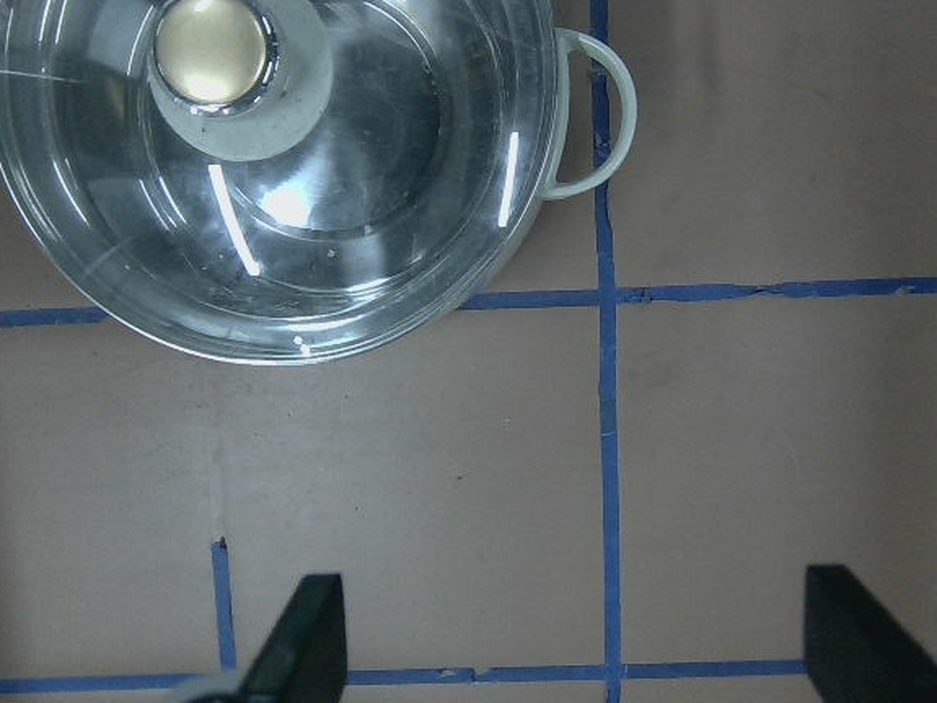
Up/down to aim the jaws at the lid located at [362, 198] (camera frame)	up
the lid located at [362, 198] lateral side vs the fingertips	left
